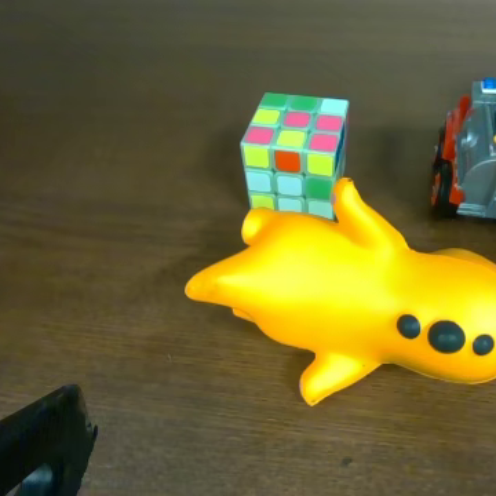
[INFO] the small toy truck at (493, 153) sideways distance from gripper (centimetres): right by 9.5
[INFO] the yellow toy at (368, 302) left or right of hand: right
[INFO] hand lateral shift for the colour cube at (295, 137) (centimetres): left by 0.7
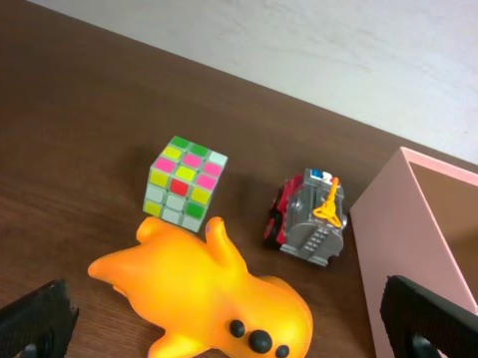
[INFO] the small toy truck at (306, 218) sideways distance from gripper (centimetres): right by 6.1
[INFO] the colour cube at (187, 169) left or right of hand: left
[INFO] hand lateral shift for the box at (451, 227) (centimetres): right by 26.2
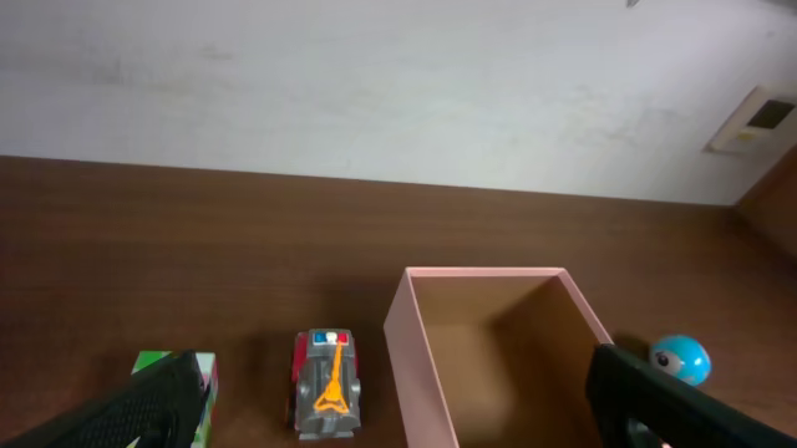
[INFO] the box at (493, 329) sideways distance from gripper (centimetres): right by 11.2
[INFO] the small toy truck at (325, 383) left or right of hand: left
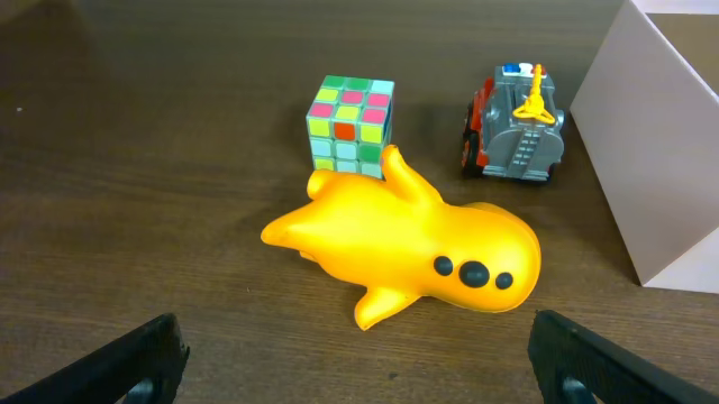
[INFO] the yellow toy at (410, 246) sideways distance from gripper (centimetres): right by 2.6
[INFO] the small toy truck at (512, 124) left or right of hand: right
